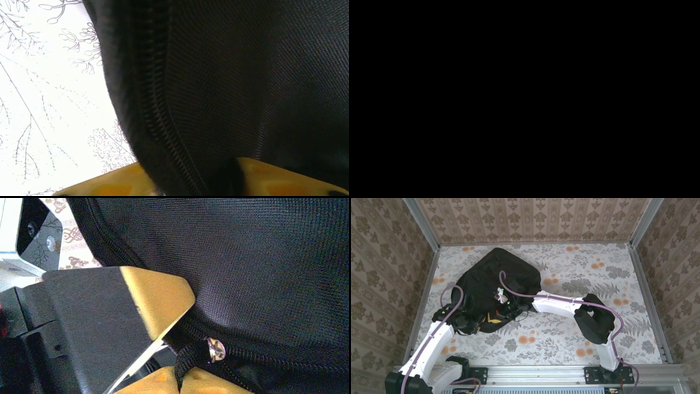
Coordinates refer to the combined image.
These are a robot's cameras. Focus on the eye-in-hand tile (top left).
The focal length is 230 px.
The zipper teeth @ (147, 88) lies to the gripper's left.
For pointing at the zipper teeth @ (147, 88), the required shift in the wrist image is up.
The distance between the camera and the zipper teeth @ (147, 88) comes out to 6.5 centimeters.
